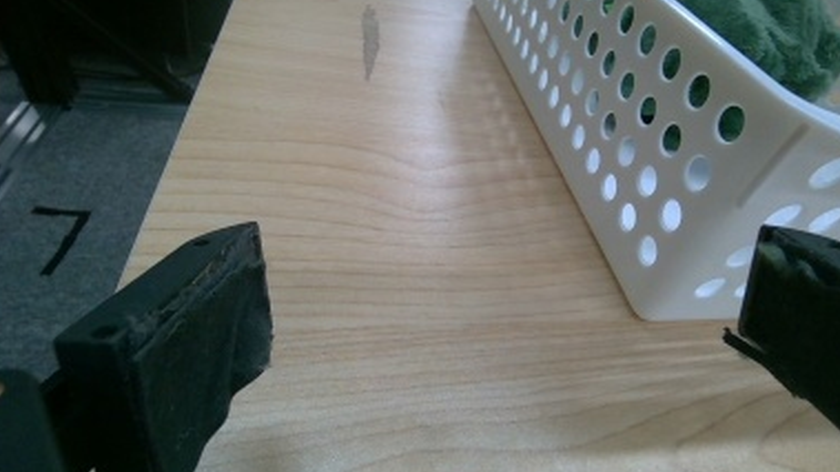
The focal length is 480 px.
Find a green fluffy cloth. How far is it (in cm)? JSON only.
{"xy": [763, 9], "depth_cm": 21.9}
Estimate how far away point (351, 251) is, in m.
0.16
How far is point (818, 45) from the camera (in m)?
0.24
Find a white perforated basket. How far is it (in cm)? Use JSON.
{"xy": [681, 182], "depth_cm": 13.5}
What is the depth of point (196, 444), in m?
0.07
